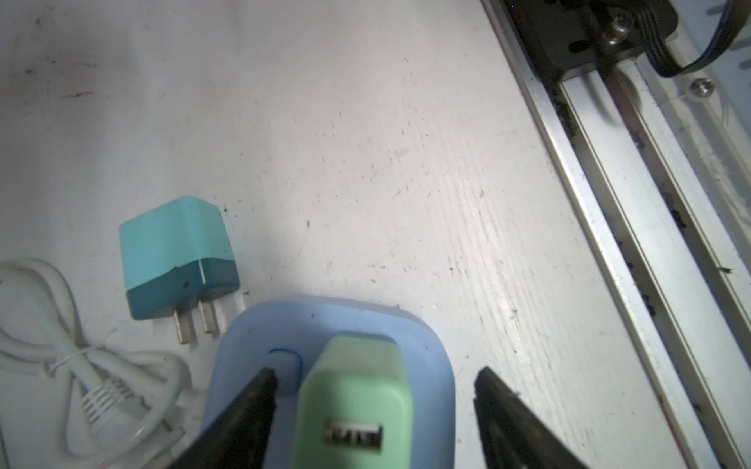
Operator: how far to the teal plug @ (x=178, y=259) from the fingertips
Use cm. Answer in JSON.
Robot: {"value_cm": 9.8}
Operator: Estimate the distance from the camera to the green plug @ (x=356, y=406). Use cm. Answer in JSON.
Robot: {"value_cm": 5.6}
Operator: what sideways move puts the gripper in line with the green plug @ (x=356, y=406)? Use cm. Answer in JSON. Use signs: + is left.
Robot: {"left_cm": 0.3}
